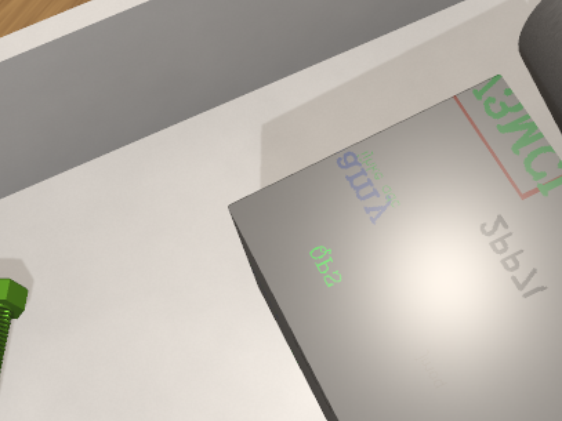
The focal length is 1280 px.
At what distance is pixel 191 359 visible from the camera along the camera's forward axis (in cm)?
43.0

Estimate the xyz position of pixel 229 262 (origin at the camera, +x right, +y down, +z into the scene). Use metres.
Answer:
(-0.018, 0.018, 0.447)

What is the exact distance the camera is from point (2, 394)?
1.405ft

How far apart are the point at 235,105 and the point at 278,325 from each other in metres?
0.093

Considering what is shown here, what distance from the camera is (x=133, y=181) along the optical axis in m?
0.466

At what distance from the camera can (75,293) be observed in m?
0.445

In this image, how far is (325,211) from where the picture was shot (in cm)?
38.3

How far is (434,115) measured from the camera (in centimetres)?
39.3

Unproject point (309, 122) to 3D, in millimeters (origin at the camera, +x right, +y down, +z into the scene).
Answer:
(11, -33, 473)

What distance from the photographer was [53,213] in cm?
46.2

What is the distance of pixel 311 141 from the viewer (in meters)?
0.469

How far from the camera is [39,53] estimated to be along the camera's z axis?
412 millimetres

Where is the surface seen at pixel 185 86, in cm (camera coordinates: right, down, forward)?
(-3.4, -4.5, 46.1)
